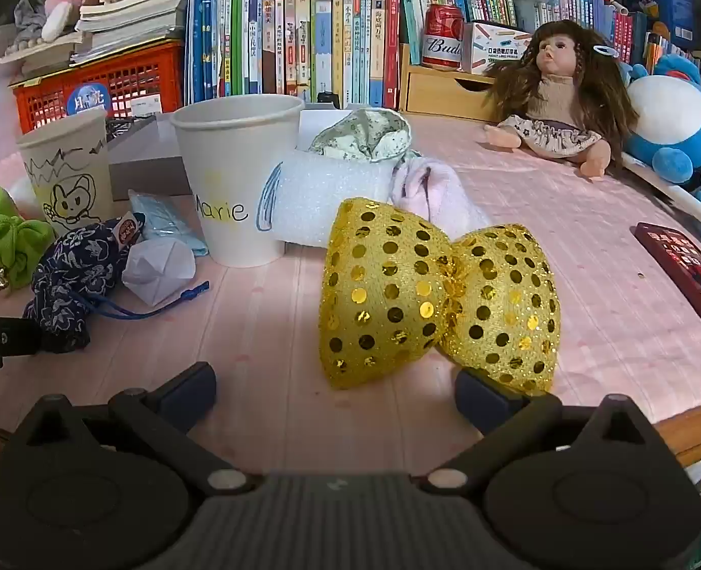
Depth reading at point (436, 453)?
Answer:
129 millimeters.
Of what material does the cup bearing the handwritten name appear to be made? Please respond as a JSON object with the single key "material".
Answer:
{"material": "paper"}
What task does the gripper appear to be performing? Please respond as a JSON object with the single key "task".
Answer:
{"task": "reaching toward an item on a cluttered desk, apparently to pick it up"}
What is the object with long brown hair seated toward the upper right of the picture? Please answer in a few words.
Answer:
A doll in a patterned skirt.
